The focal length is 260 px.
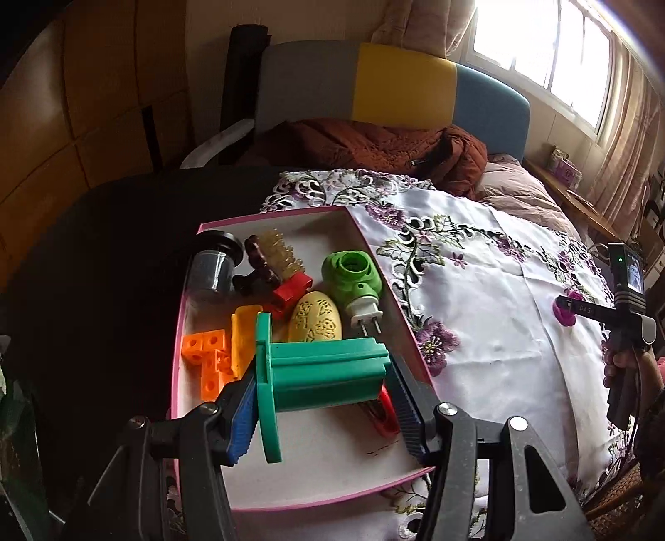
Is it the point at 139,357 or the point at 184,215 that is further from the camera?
the point at 184,215

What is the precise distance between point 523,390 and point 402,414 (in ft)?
0.71

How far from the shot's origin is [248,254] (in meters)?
0.22

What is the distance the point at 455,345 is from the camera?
0.23 metres

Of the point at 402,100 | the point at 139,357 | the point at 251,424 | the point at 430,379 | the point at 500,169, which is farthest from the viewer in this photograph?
the point at 402,100

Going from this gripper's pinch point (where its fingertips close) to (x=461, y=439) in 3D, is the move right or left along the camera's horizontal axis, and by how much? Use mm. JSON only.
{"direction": "right", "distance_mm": 38}

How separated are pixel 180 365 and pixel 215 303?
7.2 centimetres

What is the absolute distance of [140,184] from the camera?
43.6 cm

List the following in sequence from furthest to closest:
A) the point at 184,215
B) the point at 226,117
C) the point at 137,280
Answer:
the point at 226,117
the point at 184,215
the point at 137,280

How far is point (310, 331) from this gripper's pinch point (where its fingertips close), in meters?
0.07

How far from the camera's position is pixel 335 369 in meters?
0.10

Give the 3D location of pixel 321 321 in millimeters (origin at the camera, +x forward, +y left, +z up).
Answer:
(202, 4, -24)

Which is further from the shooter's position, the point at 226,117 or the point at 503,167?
the point at 226,117

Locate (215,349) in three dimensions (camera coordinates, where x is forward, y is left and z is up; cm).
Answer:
(18.3, 8.6, -4.6)

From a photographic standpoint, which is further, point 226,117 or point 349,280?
point 226,117

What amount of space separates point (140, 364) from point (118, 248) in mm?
224

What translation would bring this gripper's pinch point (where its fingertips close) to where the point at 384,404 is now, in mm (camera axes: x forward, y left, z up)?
(34, -41, -45)

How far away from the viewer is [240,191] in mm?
393

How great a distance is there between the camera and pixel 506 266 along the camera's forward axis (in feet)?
1.05

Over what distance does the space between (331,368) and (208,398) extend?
116 mm

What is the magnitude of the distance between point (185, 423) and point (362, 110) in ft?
3.27

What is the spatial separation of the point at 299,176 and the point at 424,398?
15.33 inches

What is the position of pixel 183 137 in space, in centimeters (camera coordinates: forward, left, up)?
(100.2, 74.9, 79.8)

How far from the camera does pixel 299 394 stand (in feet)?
0.32

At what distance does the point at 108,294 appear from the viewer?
0.789 ft

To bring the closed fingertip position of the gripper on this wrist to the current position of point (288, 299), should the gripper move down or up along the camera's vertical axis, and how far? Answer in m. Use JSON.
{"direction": "up", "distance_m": 0.027}

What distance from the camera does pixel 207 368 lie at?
0.18 metres
